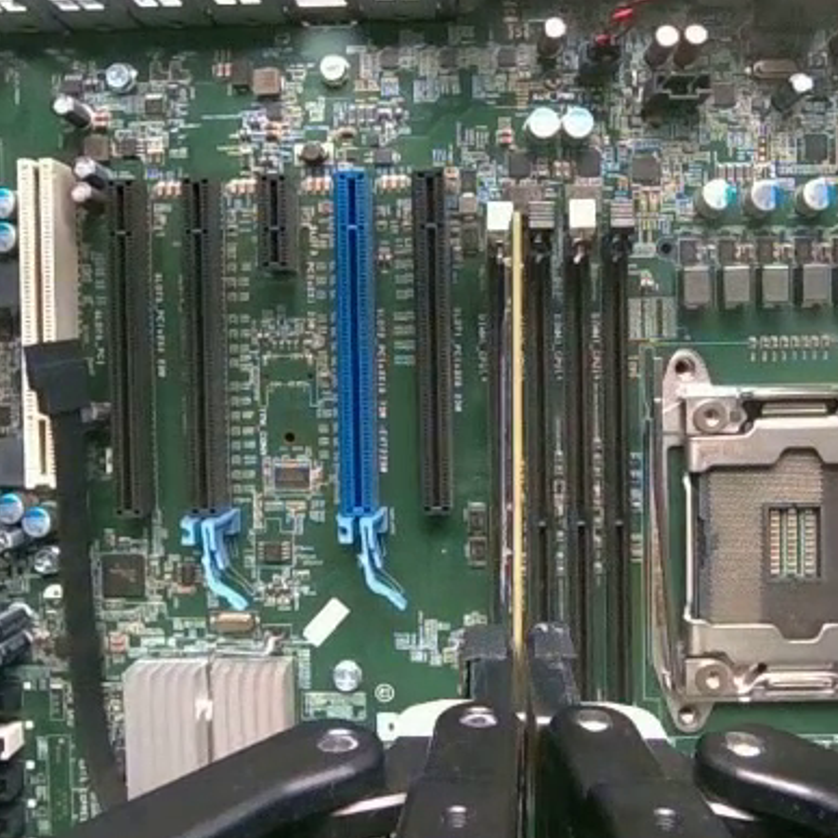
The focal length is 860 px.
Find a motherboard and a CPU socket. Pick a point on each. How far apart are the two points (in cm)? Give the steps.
Motherboard: at (466, 328), depth ≈ 23.0 cm
CPU socket: at (793, 496), depth ≈ 22.7 cm
Offset across the image ≈ 9.8 cm
Depth offset = 23.0 − 22.7 = 0.3 cm
Distance = √(offset across the image² + depth offset²) = √(9.8² + 0.3²) = 9.8 cm
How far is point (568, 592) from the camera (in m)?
0.23
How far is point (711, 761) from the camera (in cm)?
9.8
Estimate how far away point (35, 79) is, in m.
0.23
